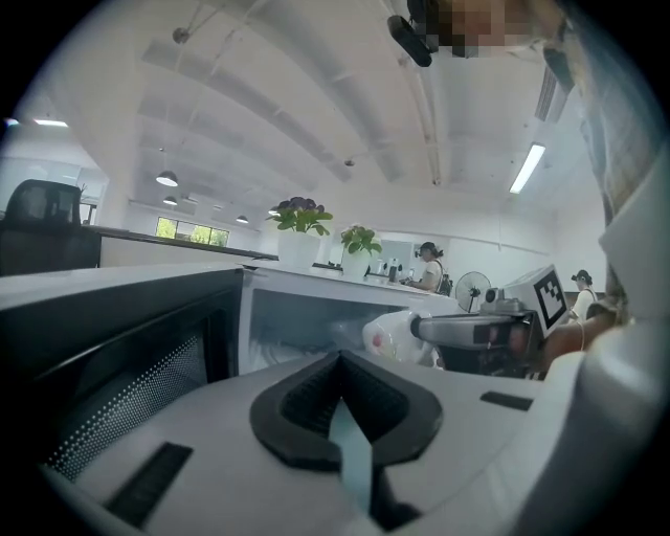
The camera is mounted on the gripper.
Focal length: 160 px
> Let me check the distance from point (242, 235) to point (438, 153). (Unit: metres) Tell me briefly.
The Euclidean distance from point (242, 235) to point (438, 153) measures 5.907 m.
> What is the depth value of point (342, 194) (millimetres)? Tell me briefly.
From the viewpoint of this photo, point (342, 194) is 4331 mm away.
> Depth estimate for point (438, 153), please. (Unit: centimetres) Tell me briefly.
Point (438, 153) sits 222.0 cm from the camera.
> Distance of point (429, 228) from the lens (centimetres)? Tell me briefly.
Relative to the camera, point (429, 228) sits at a depth of 317.7 cm.
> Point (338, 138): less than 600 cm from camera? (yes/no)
Yes
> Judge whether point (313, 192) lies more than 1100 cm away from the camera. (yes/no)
No
